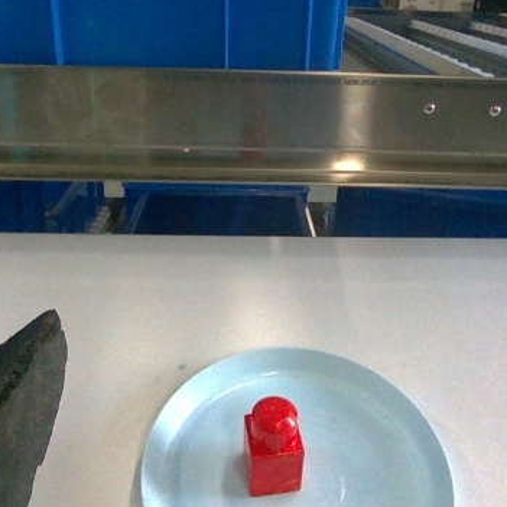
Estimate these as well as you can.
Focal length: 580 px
Input: How far should I advance the hand so its fingertips are level with the red block?
Output: Around 0.137 m
Input: how far left right up down to get on the pale blue plate
Output: Right 0.070 m and down 0.250 m
Input: How far is it, along the gripper's heading, from the fingertips to the pale blue plate?
Output: Around 0.152 m
Input: Find how much the red block is above or below the end effector axis, per the wrist camera.
Output: Down 0.213 m
